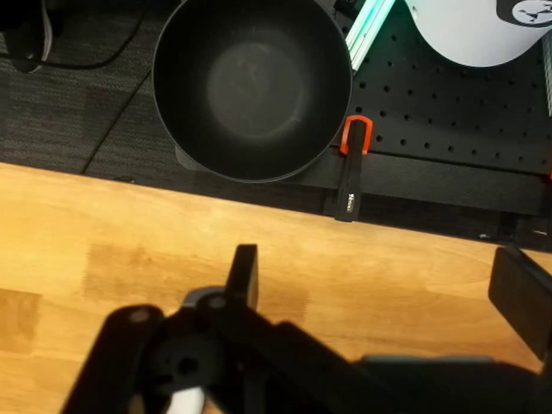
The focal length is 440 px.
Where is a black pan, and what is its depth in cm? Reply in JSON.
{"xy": [252, 65], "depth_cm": 48.9}
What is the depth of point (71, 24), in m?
1.39
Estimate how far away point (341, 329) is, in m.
0.55
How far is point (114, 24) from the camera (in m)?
1.40
